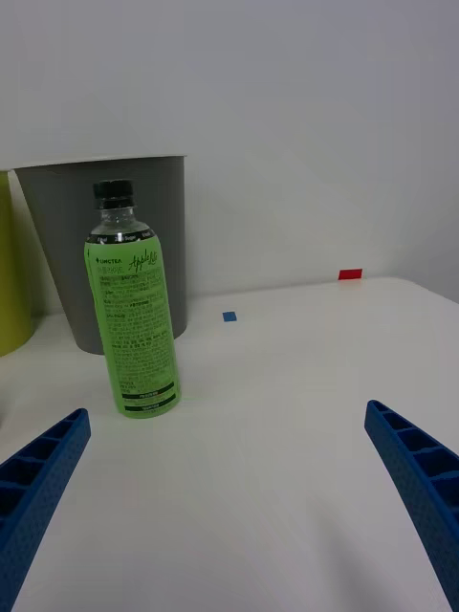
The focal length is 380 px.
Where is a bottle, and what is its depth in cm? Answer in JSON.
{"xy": [124, 269], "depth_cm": 29.2}
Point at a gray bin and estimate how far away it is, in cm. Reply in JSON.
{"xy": [61, 207], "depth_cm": 39.0}
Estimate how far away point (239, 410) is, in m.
0.349
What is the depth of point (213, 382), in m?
0.396
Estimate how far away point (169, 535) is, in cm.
23.4
